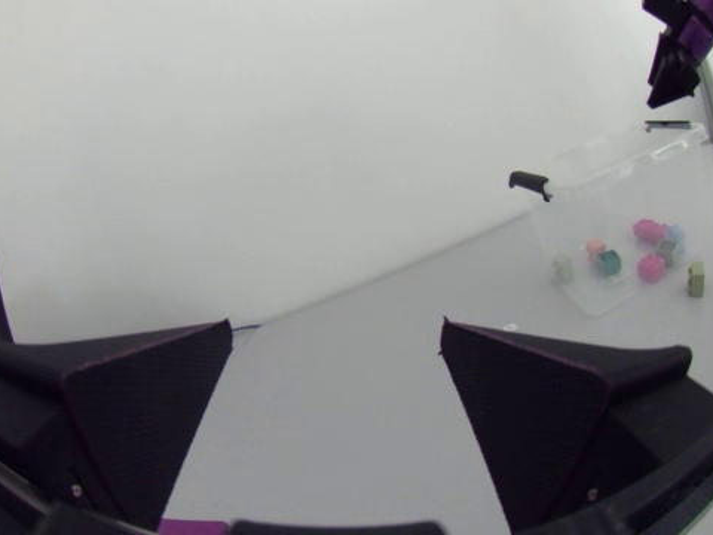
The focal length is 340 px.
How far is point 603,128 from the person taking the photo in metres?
0.695

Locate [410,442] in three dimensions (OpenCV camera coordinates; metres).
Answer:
(0.058, 0.181, 0.314)

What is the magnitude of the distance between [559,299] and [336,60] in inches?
25.02

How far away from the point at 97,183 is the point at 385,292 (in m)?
0.792

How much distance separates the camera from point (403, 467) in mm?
285

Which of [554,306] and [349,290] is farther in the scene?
[349,290]

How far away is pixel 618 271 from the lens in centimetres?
33.5

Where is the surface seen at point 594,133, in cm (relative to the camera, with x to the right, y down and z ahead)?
(66.2, -34.8, 69.8)

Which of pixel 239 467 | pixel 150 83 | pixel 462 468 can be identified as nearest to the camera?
pixel 462 468

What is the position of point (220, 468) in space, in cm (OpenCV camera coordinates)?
(-17.1, 26.8, 35.9)

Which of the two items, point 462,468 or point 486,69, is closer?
point 462,468

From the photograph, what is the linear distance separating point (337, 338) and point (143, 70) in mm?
783

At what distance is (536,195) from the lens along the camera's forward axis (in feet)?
1.143

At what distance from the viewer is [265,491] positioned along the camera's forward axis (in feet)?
1.007

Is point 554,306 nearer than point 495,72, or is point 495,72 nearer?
point 554,306

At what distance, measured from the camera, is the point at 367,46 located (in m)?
0.627

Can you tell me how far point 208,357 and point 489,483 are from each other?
0.263m

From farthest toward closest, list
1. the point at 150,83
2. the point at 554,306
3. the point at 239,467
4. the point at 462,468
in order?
the point at 150,83
the point at 554,306
the point at 239,467
the point at 462,468

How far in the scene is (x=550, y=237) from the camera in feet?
1.259

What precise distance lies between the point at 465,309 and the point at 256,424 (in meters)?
0.357

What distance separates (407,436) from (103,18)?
1.162 m

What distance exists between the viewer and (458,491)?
0.769 feet

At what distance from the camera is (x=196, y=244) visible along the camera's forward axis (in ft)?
2.441
